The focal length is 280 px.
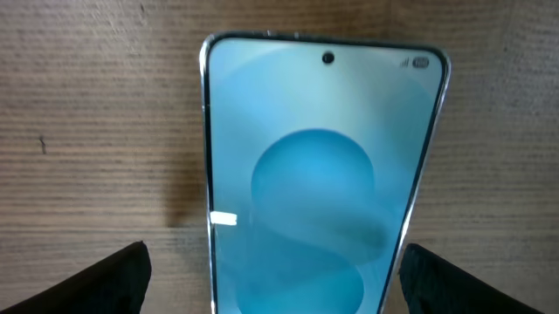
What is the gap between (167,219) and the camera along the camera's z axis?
0.350 ft

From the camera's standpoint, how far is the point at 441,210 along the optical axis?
4.30 inches

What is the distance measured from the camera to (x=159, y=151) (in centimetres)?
9.6

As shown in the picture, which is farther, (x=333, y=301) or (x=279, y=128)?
(x=333, y=301)

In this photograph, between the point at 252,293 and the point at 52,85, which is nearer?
the point at 52,85

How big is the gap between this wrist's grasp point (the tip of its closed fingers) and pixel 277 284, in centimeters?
2.0

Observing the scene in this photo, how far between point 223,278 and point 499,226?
112 mm

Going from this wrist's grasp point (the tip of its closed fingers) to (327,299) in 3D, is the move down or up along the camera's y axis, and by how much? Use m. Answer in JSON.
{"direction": "down", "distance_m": 0.023}

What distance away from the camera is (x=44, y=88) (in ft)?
0.286

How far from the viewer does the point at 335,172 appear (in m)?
0.090

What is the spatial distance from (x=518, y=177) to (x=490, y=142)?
0.020 meters

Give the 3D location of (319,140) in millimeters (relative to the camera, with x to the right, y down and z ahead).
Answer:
(12, -5, 86)

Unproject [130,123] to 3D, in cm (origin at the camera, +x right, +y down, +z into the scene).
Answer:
(-4.9, -1.1, 9.2)

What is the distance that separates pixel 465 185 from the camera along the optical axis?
105mm

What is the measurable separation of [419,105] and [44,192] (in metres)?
0.130

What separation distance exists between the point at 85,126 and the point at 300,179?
0.239 ft

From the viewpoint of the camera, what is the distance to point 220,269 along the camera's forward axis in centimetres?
10.6

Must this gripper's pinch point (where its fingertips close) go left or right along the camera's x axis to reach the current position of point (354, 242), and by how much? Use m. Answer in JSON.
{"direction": "right", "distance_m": 0.027}

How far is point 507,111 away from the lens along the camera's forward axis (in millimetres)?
95

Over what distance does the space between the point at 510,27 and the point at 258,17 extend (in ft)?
0.248

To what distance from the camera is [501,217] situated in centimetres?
11.1

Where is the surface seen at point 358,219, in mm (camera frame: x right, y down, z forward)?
(27, 21, 97)

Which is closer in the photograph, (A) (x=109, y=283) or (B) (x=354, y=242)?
(A) (x=109, y=283)

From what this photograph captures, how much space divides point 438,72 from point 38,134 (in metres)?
0.127

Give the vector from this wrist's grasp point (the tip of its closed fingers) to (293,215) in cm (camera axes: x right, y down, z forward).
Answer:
(0.5, -1.4, 0.1)
